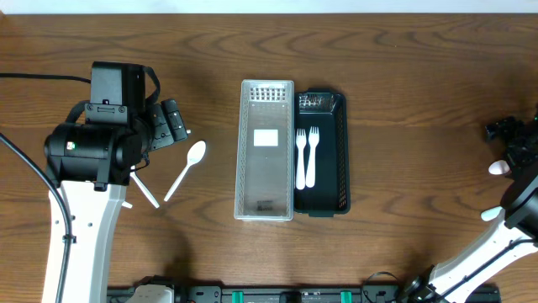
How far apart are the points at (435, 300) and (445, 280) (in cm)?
4.6
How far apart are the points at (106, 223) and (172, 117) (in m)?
0.233
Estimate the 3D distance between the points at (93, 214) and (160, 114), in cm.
22.2
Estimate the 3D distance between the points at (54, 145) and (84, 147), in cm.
3.2
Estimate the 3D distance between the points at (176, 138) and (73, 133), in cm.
21.2
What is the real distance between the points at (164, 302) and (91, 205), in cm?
32.7
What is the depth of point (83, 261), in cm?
38.2
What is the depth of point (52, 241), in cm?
38.6
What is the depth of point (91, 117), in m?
0.450
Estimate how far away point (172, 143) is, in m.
0.585
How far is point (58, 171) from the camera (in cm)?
39.3
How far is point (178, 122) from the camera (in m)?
0.601
